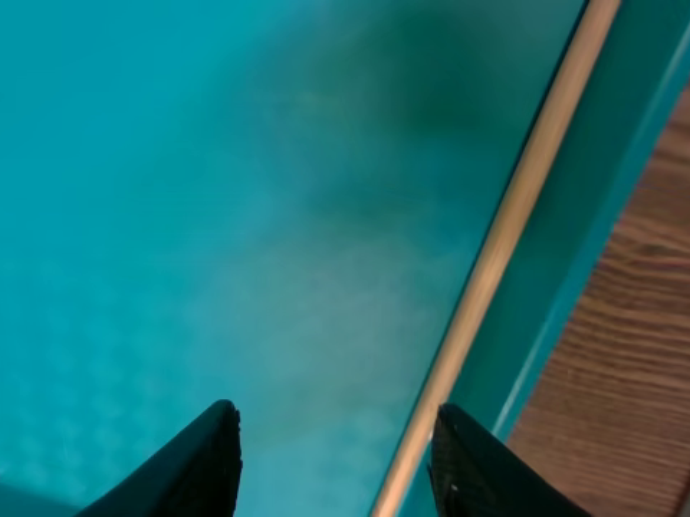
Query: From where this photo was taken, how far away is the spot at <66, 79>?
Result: 12.6cm
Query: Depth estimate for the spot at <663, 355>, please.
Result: 13.5cm
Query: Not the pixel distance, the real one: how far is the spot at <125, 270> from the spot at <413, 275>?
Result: 9.2cm
